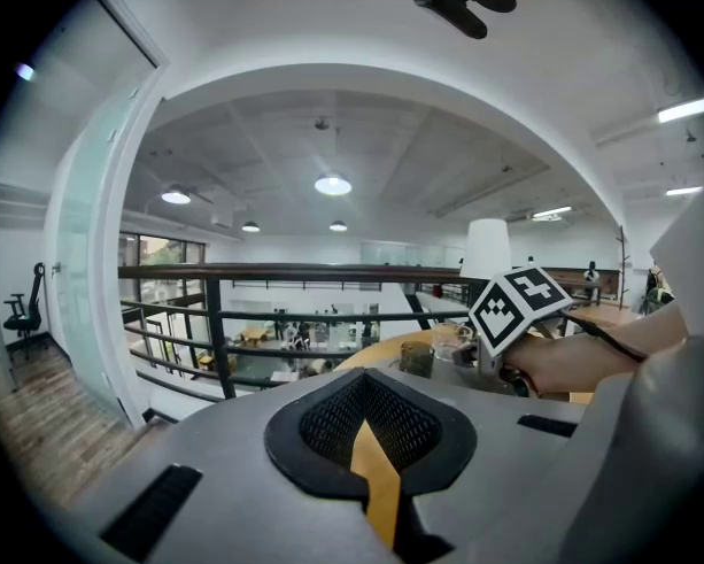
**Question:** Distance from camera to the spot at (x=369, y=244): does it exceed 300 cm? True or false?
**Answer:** true

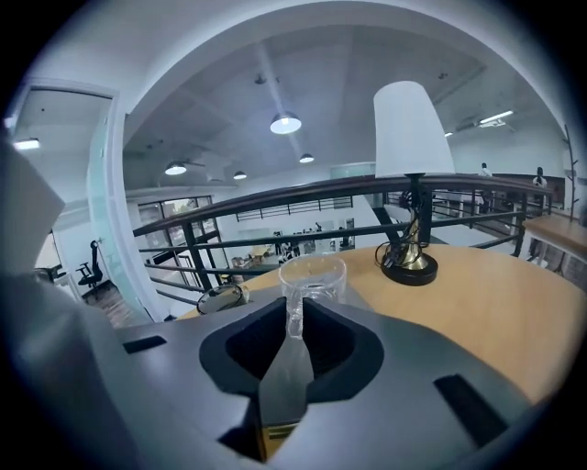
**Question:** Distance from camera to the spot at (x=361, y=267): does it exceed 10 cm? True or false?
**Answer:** true

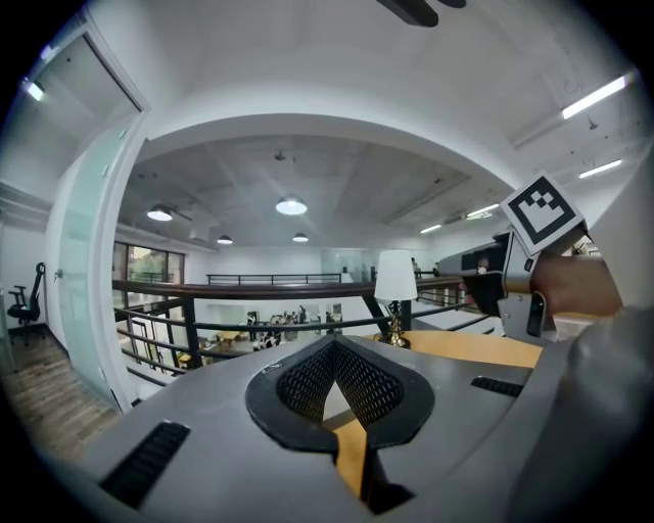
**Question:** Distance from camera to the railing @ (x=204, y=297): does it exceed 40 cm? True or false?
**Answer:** true

